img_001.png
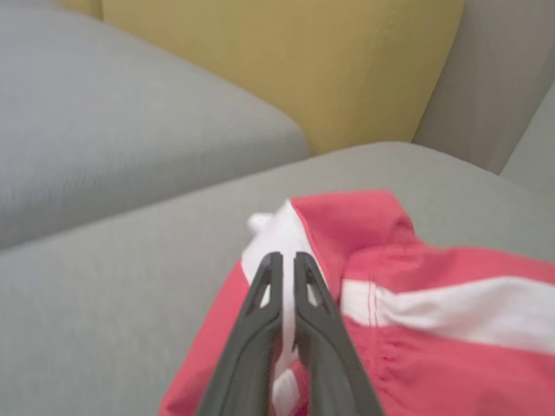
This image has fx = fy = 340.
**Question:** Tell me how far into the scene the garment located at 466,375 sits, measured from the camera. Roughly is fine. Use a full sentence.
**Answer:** The depth of the garment located at 466,375 is 5 inches.

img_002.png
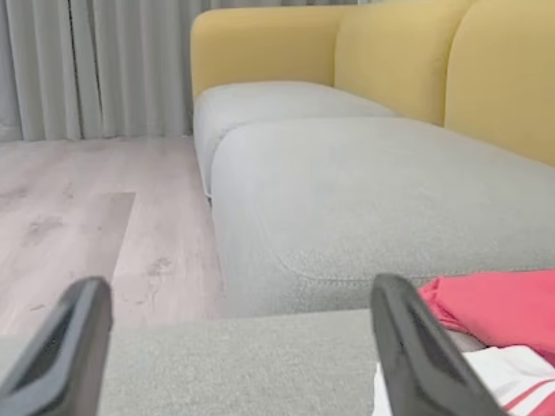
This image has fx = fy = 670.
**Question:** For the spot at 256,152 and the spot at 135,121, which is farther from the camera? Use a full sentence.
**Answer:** Of the spot at 256,152 and the spot at 135,121, the more distant from the viewpoint is the spot at 135,121.

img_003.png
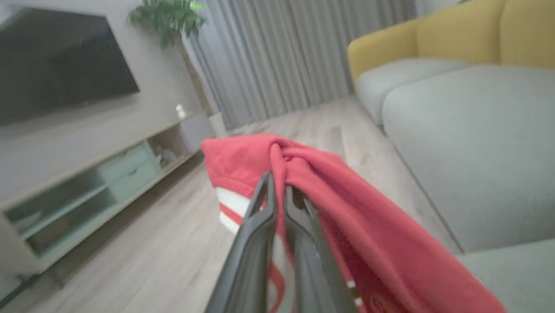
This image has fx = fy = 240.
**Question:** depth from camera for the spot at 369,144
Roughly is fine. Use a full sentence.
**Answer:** The camera is separated from the spot at 369,144 by 63 inches.

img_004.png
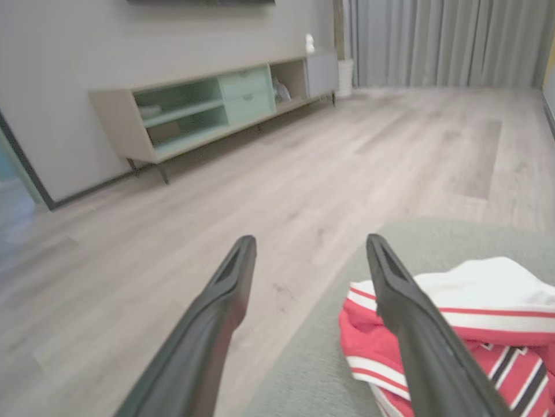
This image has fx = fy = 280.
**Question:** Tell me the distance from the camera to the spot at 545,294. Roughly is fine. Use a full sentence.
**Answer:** The distance between the lens and the spot at 545,294 is 7 inches.

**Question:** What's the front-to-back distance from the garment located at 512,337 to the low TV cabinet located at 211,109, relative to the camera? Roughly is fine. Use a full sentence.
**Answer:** The difference in camera distance, the low TV cabinet located at 211,109 minus the garment located at 512,337, is 68 inches.

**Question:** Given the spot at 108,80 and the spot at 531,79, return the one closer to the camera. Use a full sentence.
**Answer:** In this photo, of the spot at 108,80 and the spot at 531,79, the one closer to the camera is the spot at 108,80.

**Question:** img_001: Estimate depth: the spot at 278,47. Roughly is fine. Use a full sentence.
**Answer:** The spot at 278,47 is at a depth of 28 inches.

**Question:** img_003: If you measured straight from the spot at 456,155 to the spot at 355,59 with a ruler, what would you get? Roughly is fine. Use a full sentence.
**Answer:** Measured in 3D, the distance from the spot at 456,155 to the spot at 355,59 is 87 inches.

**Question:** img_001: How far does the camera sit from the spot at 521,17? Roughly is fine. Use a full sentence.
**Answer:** The depth of the spot at 521,17 is 26 inches.

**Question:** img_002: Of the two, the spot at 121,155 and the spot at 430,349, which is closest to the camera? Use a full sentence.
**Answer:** Between the spot at 121,155 and the spot at 430,349, the one more in the foreground is the spot at 430,349.

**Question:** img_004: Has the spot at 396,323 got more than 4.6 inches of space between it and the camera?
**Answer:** no

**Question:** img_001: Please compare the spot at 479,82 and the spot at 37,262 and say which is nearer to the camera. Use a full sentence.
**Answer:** Of the spot at 479,82 and the spot at 37,262, the one in front from the camera's view is the spot at 37,262.

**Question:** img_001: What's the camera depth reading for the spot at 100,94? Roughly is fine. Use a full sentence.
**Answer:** Measured from the camera, the spot at 100,94 is 20 inches away.

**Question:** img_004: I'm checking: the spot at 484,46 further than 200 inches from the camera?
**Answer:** no

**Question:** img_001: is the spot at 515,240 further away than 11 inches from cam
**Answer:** yes

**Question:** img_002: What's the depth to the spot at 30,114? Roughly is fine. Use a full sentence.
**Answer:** The distance from the camera to the spot at 30,114 is 143 inches.

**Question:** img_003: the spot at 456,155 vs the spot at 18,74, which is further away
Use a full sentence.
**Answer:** Out of the spot at 456,155 and the spot at 18,74, the one further from the camera is the spot at 18,74.

